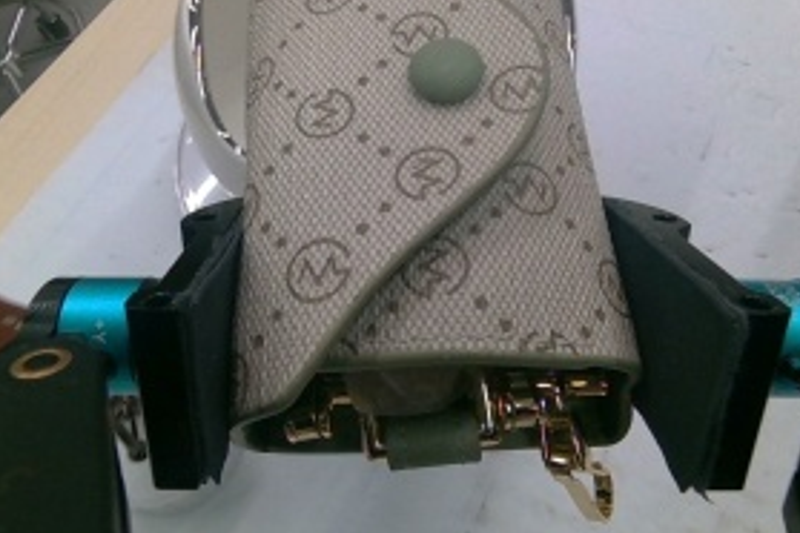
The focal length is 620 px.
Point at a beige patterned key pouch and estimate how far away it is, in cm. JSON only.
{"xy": [434, 336], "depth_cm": 8.4}
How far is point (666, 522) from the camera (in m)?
0.20
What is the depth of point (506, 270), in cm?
8.8
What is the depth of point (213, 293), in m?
0.08
